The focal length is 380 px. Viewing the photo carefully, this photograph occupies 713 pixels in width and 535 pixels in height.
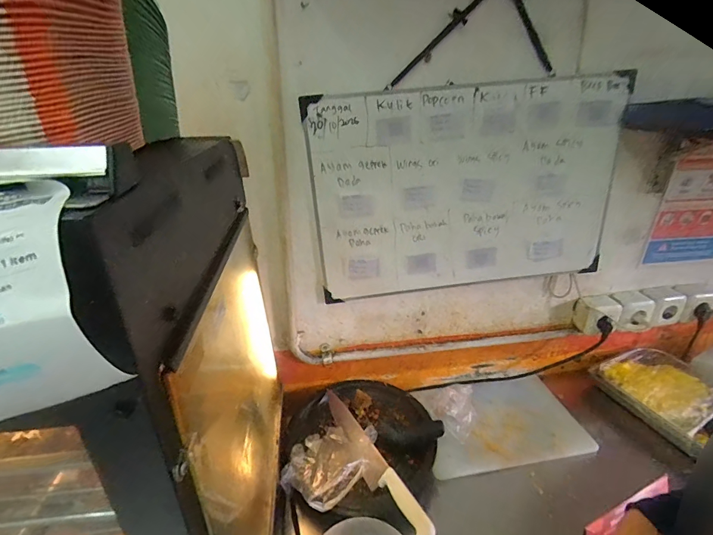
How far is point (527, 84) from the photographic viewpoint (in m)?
0.649

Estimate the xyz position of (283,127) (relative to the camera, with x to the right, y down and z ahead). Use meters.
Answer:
(-0.121, -0.233, 0.627)

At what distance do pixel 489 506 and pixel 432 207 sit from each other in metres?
0.566

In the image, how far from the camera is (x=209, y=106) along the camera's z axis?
2.034ft

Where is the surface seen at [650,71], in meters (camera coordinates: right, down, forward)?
(0.514, -0.343, 0.661)

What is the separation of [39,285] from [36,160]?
67 mm

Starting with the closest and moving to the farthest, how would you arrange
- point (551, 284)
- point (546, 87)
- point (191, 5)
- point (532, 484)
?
point (191, 5), point (546, 87), point (532, 484), point (551, 284)

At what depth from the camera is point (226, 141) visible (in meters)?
0.425

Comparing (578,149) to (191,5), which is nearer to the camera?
(191,5)

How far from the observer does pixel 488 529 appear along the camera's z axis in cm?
67.5

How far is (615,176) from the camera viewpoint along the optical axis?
0.720 m

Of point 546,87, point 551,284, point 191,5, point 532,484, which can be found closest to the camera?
point 191,5

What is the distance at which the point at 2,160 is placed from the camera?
168 millimetres

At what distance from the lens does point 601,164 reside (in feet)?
2.366

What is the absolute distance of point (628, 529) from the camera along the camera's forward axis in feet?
1.155

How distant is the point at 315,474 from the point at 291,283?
347 mm

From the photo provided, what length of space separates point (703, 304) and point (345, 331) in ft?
2.710

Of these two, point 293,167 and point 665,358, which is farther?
point 665,358

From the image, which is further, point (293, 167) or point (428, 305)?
point (428, 305)

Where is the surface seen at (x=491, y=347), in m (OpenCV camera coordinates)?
(0.318, 0.189, 0.890)

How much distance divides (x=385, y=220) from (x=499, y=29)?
0.362m

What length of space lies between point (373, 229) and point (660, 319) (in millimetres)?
706

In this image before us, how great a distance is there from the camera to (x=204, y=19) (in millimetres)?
555
